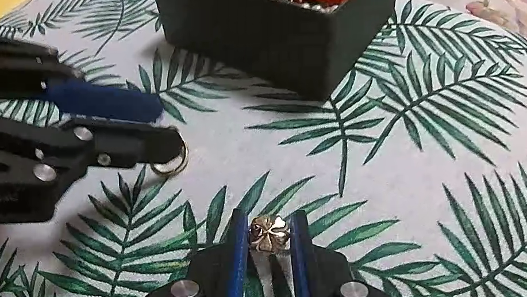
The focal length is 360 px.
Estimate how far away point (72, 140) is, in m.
0.11
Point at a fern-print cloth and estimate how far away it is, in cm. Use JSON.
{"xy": [473, 168], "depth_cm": 16.1}
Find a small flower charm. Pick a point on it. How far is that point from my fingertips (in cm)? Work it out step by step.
Where the fingertips would meet: pixel (271, 232), depth ≈ 12.9 cm
Small flower charm: pixel (269, 233), depth ≈ 12.5 cm
Ahead = object depth - fingertip depth = 12.5 - 12.9 = -0.4 cm
Right of the fingertips ≈ -0.1 cm
Down from the fingertips ≈ -0.1 cm
Straight-line distance = √(ahead² + right² + down²) = √((-0.4)² + (-0.1)² + (-0.1)²) = 0.4 cm
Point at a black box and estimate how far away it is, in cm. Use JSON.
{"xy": [304, 51], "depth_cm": 17.6}
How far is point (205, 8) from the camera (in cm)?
19.5
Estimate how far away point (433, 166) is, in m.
0.16
